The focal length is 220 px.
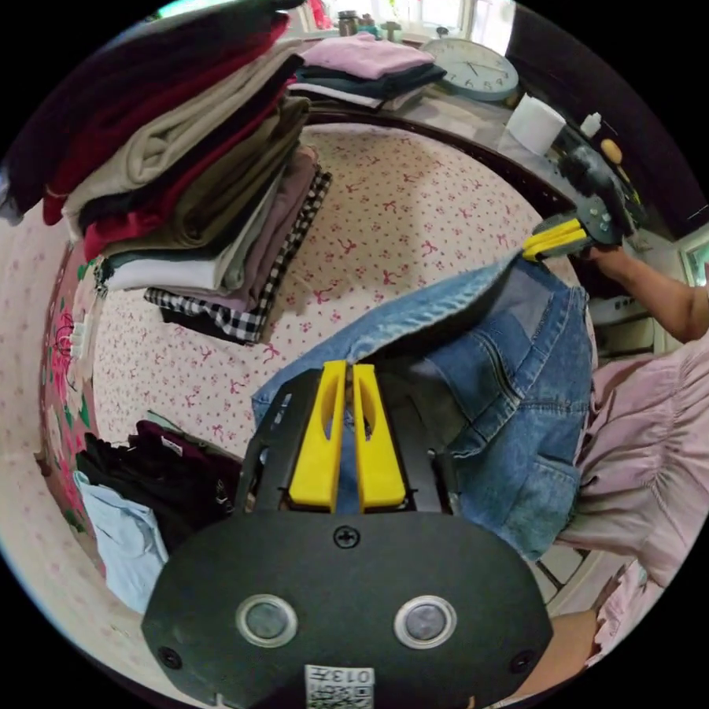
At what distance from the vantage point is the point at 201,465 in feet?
0.953

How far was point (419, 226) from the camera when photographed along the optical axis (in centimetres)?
34.3

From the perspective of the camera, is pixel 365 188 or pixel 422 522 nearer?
pixel 422 522

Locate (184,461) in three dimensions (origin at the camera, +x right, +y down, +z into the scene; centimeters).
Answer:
(-29.2, 18.0, 28.4)

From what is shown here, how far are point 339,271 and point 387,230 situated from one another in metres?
0.113

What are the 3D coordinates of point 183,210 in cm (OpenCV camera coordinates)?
(-14.5, -12.6, 13.2)

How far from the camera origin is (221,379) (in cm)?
32.8

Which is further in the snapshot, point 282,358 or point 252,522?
point 282,358

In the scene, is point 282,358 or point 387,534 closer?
point 387,534

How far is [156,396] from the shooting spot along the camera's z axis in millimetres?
332

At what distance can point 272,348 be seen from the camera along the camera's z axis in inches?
12.95

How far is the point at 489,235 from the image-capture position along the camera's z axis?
335 mm

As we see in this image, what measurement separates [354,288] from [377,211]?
0.525 feet

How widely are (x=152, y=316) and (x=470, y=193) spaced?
0.705 metres

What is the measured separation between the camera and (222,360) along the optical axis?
0.331 meters

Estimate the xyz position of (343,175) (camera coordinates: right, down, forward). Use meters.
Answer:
(-0.020, -0.361, 0.363)

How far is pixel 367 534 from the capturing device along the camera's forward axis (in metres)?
0.045

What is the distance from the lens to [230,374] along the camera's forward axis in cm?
32.8

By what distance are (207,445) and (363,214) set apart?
0.492 metres

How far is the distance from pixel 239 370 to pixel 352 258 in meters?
0.255

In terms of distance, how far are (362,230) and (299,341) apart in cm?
21.4
